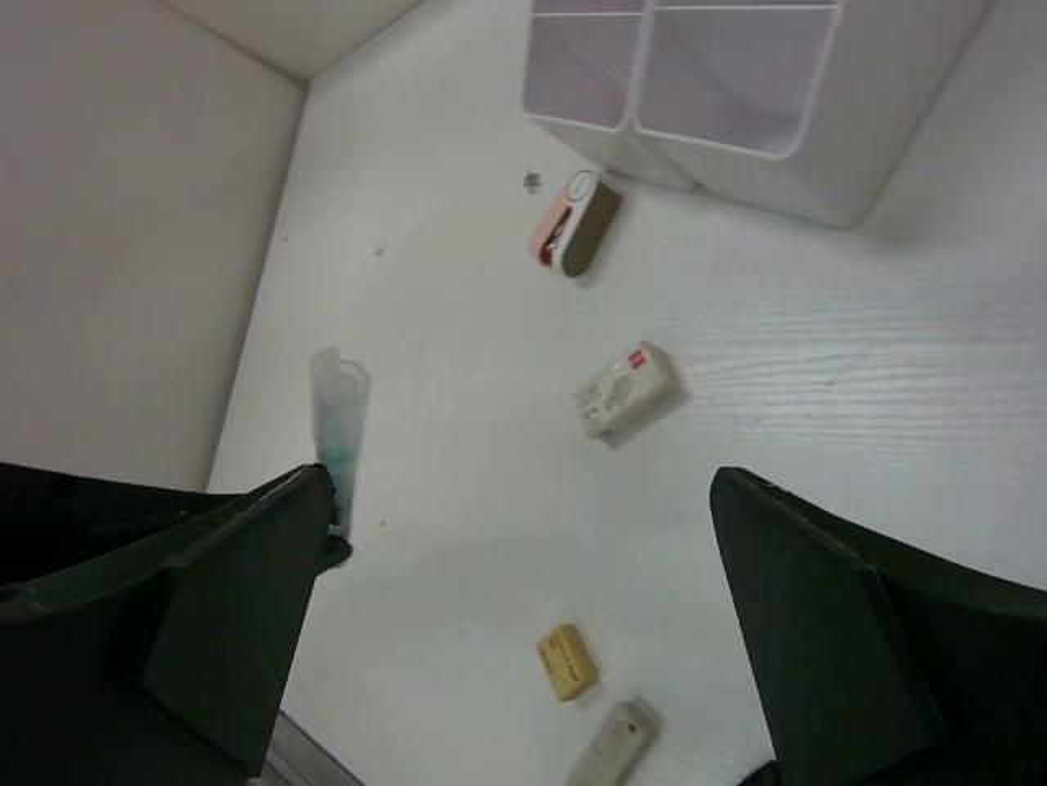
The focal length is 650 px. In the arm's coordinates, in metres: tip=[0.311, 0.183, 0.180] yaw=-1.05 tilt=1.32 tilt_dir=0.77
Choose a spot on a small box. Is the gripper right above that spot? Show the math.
Small box: at (561, 650)
Going straight down, the gripper lands at: (817, 549)
Error right in the image ≈ -0.133 m
Error up in the image ≈ -0.040 m
Image right, in the arm's axes = (cos(yaw), sin(yaw)) = (cos(-1.05), sin(-1.05)) = (0.498, -0.867)
Image up, in the arm's axes = (-sin(yaw), cos(yaw)) = (0.867, 0.498)
Move = error right · image right + error up · image up = -0.133 · (0.498, -0.867) + (-0.040) · (0.867, 0.498) = (-0.101, 0.095) m
New position = tip + move = (0.311, 0.183) + (-0.101, 0.095) = (0.210, 0.278) m
Distance to move = √((-0.101)² + 0.095²) = 0.139 m
Lined up (within 0.02 m)? 0.139 ≥ 0.02, so no
